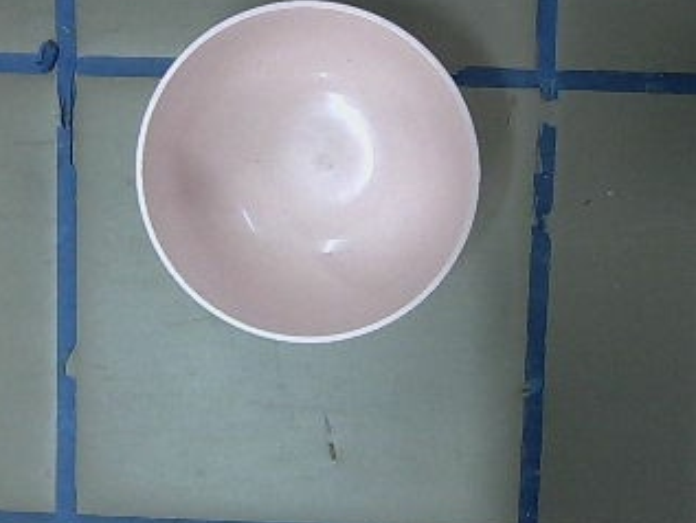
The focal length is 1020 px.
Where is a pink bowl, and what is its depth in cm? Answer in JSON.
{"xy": [308, 143], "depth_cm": 50.2}
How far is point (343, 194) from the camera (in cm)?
50.3
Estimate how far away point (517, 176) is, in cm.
50.8
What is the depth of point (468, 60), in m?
0.502
